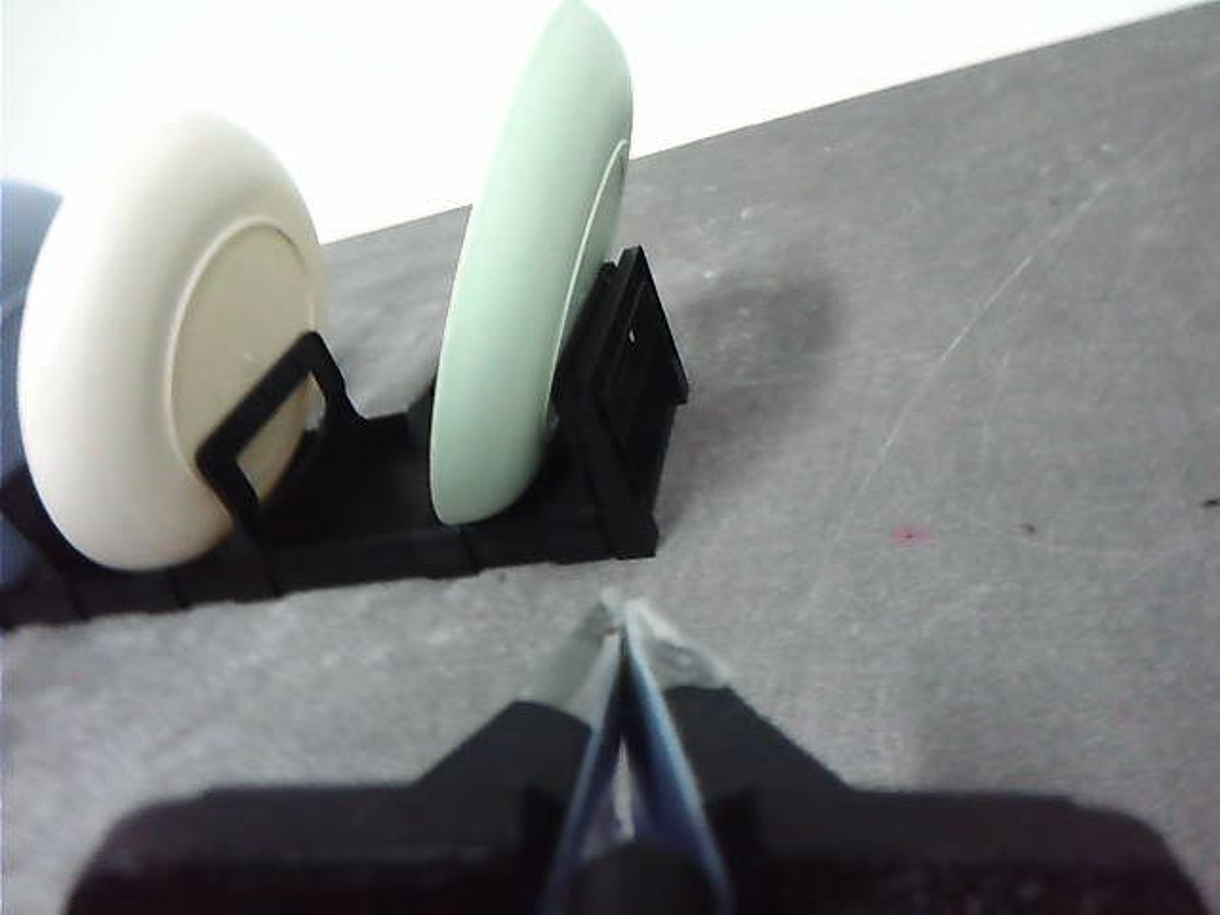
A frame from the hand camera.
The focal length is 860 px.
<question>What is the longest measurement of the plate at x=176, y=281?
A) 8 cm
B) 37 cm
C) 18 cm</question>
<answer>C</answer>
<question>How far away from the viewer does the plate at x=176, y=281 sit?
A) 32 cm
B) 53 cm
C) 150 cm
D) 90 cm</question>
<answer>A</answer>
